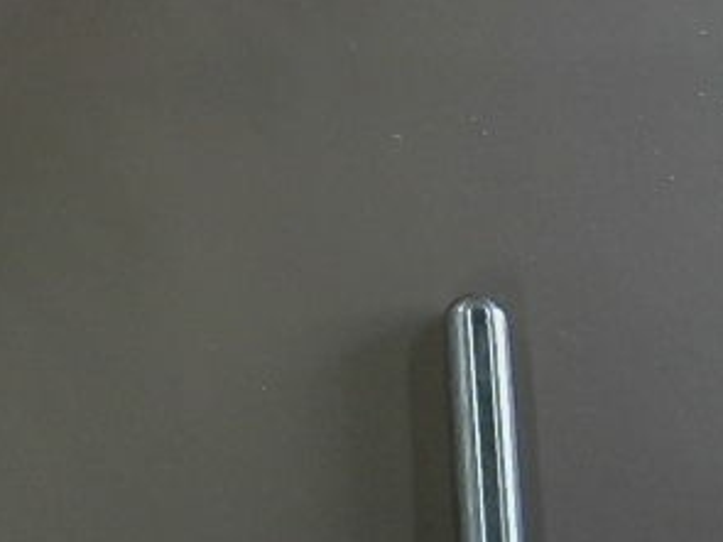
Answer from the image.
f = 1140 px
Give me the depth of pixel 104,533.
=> 0.41 metres
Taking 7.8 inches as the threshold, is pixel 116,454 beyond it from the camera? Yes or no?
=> yes
